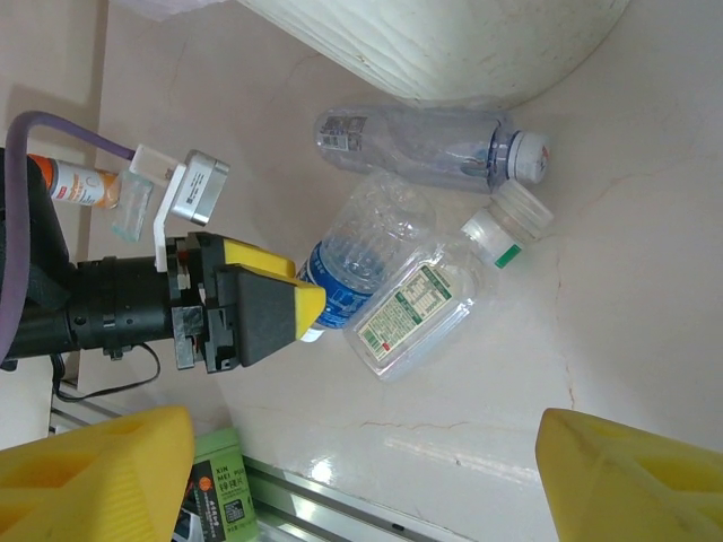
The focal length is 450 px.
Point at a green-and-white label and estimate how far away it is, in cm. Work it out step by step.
Location: (420, 298)
Endpoints: (366, 343), (443, 277)
Size in pixels = sqrt((443 - 366)**2 + (343 - 277)**2) = 101 px
Actual size ~ 7.1 cm
Depth = focal length * actual size / size in pixels = 450 * 7.1 / 101 = 31.6 cm
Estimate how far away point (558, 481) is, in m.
0.086
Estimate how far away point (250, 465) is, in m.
0.457
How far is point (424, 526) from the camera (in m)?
0.348
